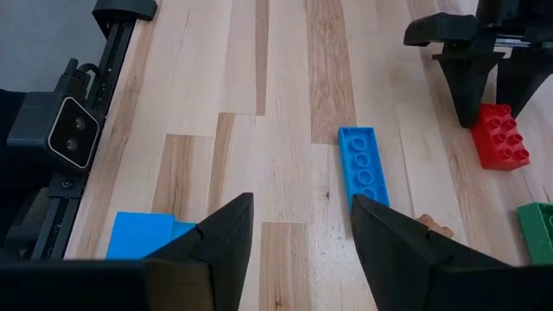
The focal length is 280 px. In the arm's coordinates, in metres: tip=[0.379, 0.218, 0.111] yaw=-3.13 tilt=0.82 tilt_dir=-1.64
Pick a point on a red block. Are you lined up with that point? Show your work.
Red block: at (504, 155)
Spot straight below the gripper: (276, 248)
Gap right in the picture ≈ 0.207 m
Gap up in the picture ≈ 0.082 m
Picture right, in the arm's axes = (cos(yaw), sin(yaw)) = (cos(-3.13), sin(-3.13)) = (-1.000, -0.012)
Picture up, in the arm's axes = (-sin(yaw), cos(yaw)) = (0.012, -1.000)
Move = gap right × picture right + gap up × picture up = 0.207 × (-1.000, -0.012) + 0.082 × (0.012, -1.000) = (-0.206, -0.084) m
Target = tip + move = (0.379, 0.218) + (-0.206, -0.084) = (0.173, 0.134) m
Length of the move = √((-0.206)² + (-0.084)²) = 0.222 m
Lined up (within 0.02 m)? 0.222 ≥ 0.02, so no
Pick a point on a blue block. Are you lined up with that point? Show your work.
Blue block: at (361, 164)
Spot straight below the gripper: (276, 248)
Gap right in the picture ≈ 0.075 m
Gap up in the picture ≈ 0.071 m
Picture right, in the arm's axes = (cos(yaw), sin(yaw)) = (cos(-3.13), sin(-3.13)) = (-1.000, -0.012)
Picture up, in the arm's axes = (-sin(yaw), cos(yaw)) = (0.012, -1.000)
Move = gap right × picture right + gap up × picture up = 0.075 × (-1.000, -0.012) + 0.071 × (0.012, -1.000) = (-0.074, -0.072) m
Target = tip + move = (0.379, 0.218) + (-0.074, -0.072) = (0.305, 0.146) m
Length of the move = √((-0.074)² + (-0.072)²) = 0.103 m
Lined up (within 0.02 m)? 0.103 ≥ 0.02, so no
